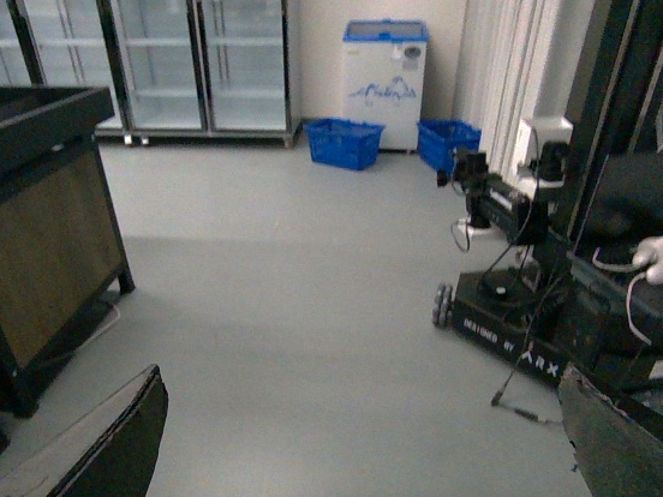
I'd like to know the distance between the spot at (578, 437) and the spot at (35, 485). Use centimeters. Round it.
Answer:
9 cm.
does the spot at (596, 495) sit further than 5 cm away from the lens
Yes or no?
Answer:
Yes.
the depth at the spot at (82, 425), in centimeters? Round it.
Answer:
8 cm.
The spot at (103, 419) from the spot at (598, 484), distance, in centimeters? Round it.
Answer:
9 cm.
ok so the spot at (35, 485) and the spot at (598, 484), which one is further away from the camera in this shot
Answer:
The spot at (598, 484).
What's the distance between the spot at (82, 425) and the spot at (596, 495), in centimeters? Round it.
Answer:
9 cm.
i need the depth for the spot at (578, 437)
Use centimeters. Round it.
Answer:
9 cm.
